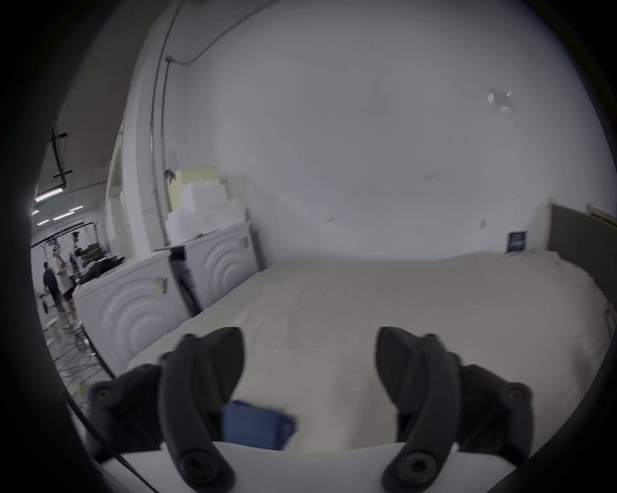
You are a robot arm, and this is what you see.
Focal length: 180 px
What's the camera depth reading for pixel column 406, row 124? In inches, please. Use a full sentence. Pixel column 406, row 124 is at a depth of 30.8 in.
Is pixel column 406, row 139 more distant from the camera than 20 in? Yep
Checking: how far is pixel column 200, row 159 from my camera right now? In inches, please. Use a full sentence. The camera depth at pixel column 200, row 159 is 58.9 in.
